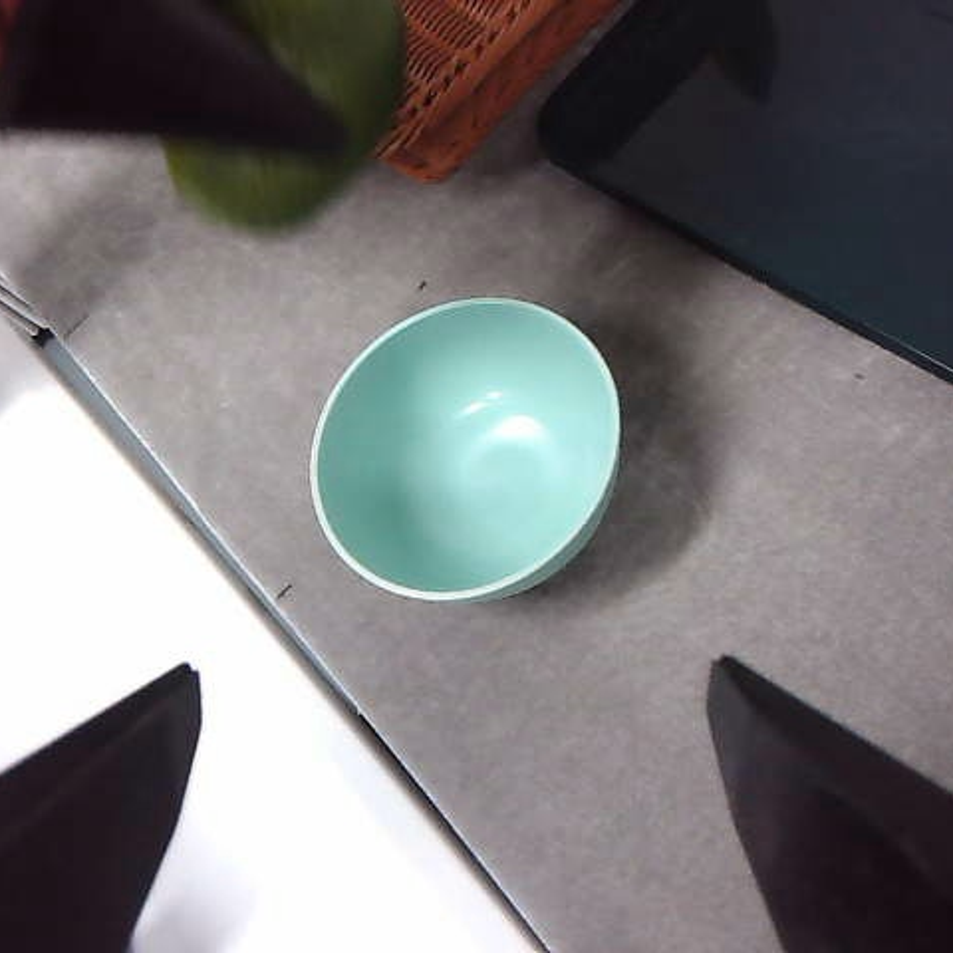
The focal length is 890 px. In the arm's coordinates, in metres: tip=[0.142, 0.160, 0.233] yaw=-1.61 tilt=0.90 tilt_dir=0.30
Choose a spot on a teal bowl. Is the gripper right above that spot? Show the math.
Teal bowl: pixel (467, 451)
Going straight down, the gripper lands at: (695, 828)
Offset right in the image ~ -0.076 m
Offset up in the image ~ 0.149 m
Image right, in the arm's axes = (cos(yaw), sin(yaw)) = (cos(-1.61), sin(-1.61)) = (-0.039, -0.999)
Image up, in the arm's axes = (-sin(yaw), cos(yaw)) = (0.999, -0.039)
Move = offset right * image right + offset up * image up = -0.076 * (-0.039, -0.999) + 0.149 * (0.999, -0.039) = (0.152, 0.070) m
Target = tip + move = (0.142, 0.160) + (0.152, 0.070) = (0.294, 0.230) m
Distance to move = sqrt(0.152**2 + 0.070**2) = 0.167 m
Lined up (within 0.02 m)? 0.167 >= 0.02, so no
